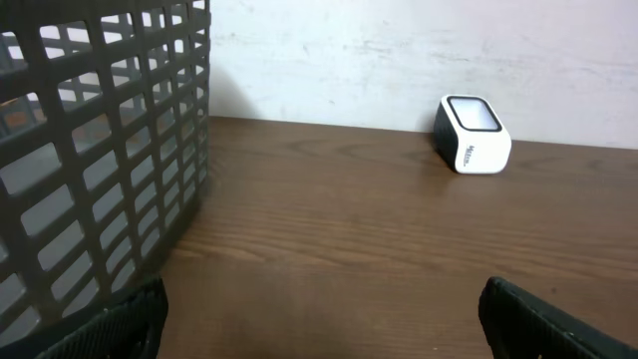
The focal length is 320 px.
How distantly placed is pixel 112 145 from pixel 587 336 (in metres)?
0.213

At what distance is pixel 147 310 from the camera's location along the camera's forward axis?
0.088 meters

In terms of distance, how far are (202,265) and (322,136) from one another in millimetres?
319

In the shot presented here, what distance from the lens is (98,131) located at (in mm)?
184

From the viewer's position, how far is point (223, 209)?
0.372m

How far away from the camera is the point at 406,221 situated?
0.381 metres

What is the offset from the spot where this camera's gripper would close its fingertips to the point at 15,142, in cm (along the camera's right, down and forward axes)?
(-11.8, -4.8, 2.9)

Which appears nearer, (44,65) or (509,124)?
(44,65)

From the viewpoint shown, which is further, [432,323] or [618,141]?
[618,141]

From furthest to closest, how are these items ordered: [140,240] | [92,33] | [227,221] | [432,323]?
[227,221] → [432,323] → [140,240] → [92,33]

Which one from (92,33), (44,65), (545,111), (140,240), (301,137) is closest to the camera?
(44,65)

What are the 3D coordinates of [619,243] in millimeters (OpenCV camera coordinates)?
(356, 76, 383)

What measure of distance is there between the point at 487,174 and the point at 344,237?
28.1 cm

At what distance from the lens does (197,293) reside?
27.6 cm

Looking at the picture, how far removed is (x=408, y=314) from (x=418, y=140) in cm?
36.8

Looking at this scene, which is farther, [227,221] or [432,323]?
[227,221]

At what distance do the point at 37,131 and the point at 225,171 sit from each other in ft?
1.009

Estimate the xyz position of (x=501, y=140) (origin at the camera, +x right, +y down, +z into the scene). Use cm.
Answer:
(26.2, -5.8, 46.6)

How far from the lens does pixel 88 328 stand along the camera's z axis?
6.6 centimetres

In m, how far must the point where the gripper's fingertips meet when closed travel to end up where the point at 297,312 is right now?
0.191

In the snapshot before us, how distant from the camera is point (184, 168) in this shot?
29.1 cm

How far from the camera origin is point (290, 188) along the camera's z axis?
1.373ft

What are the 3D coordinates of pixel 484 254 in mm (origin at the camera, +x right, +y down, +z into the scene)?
(175, 80, 345)

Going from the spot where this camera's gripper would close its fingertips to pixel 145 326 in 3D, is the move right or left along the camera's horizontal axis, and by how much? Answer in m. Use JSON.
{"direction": "left", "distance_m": 0.047}

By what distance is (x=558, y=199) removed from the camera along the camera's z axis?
17.75 inches

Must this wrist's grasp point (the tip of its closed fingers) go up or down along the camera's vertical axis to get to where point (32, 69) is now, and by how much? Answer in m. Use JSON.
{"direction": "up", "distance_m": 0.077}

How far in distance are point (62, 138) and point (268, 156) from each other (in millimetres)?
341
